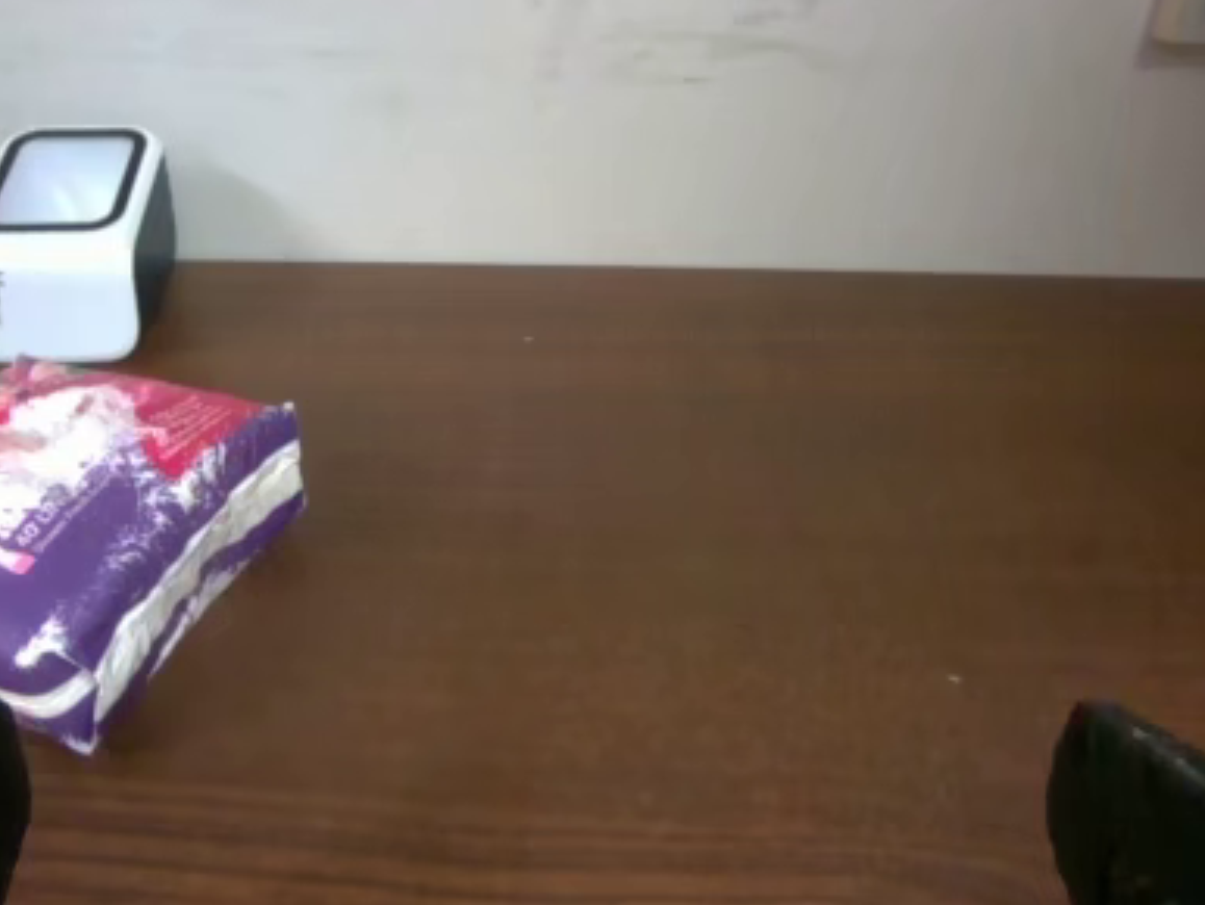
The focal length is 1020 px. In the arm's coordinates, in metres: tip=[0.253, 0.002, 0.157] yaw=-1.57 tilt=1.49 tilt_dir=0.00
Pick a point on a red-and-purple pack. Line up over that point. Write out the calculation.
Red-and-purple pack: pixel (4, 563)
Spot straight below the gripper: below the image
Offset right in the image ~ -0.150 m
Offset up in the image ~ 0.159 m
Image right, in the arm's axes = (cos(yaw), sin(yaw)) = (cos(-1.57), sin(-1.57)) = (0.001, -1.000)
Image up, in the arm's axes = (-sin(yaw), cos(yaw)) = (1.000, 0.001)
Move = offset right * image right + offset up * image up = -0.150 * (0.001, -1.000) + 0.159 * (1.000, 0.001) = (0.159, 0.150) m
New position = tip + move = (0.253, 0.002) + (0.159, 0.150) = (0.412, 0.152) m
Distance to move = sqrt(0.159**2 + 0.150**2) = 0.219 m
Lined up already (within 0.02 m)? 0.219 >= 0.02, so no
